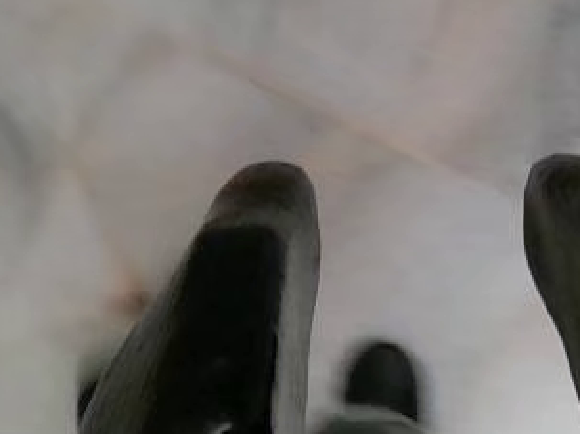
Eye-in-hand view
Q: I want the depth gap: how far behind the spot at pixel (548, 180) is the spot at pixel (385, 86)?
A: That's about 22.4 inches.
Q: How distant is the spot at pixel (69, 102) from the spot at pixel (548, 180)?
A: I'd say 27.3 inches.
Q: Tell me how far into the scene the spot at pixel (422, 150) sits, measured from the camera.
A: 25.9 inches or so.
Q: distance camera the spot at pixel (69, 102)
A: Looks like 29.2 inches.
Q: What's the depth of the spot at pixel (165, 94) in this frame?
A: Maybe 27.9 inches.
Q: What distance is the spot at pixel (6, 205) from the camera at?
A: Close to 29.0 inches.
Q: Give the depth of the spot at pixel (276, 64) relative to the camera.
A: The spot at pixel (276, 64) sits about 27.0 inches away.
